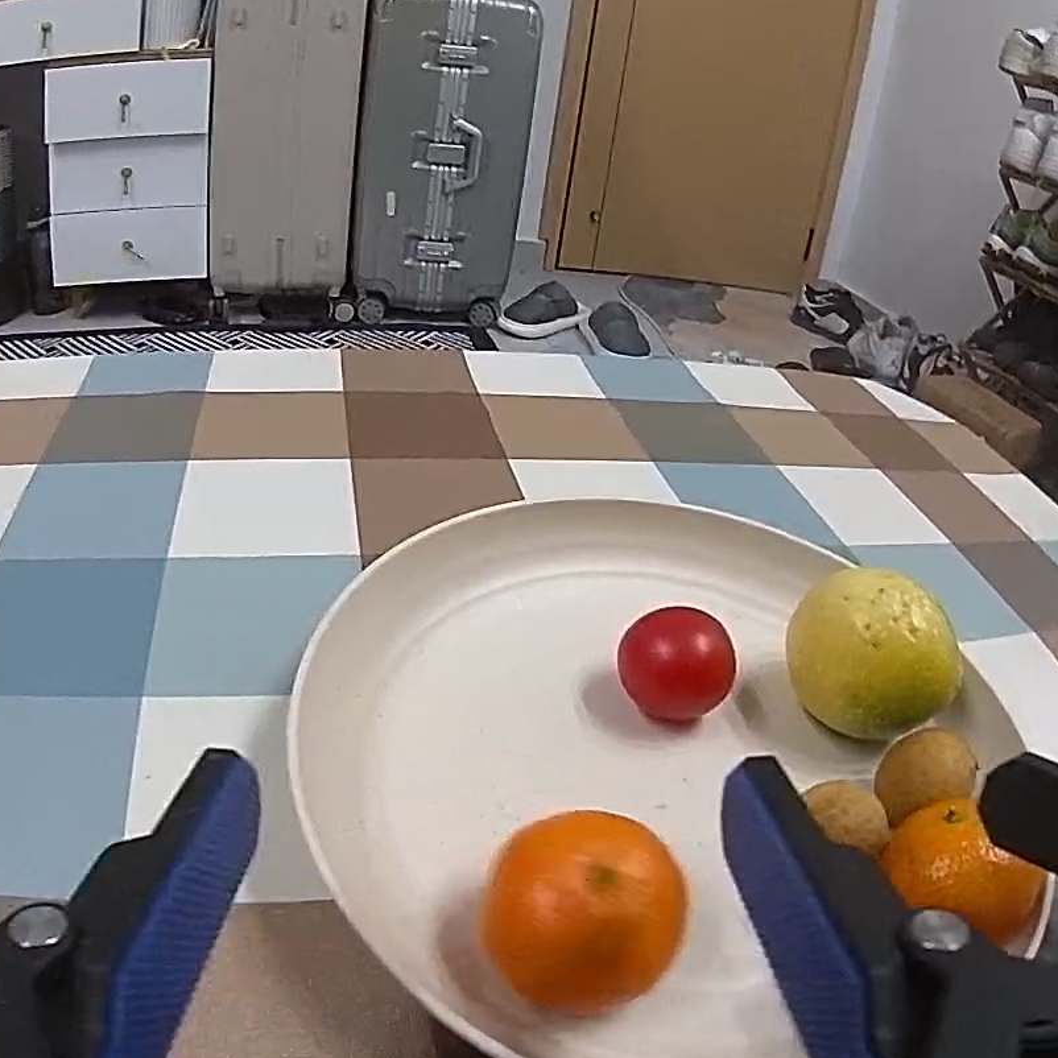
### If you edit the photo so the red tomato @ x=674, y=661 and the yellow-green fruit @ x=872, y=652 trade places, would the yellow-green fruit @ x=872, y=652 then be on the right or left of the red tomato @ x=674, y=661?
left

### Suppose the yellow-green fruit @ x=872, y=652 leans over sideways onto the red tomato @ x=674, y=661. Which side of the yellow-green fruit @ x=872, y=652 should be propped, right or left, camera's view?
left

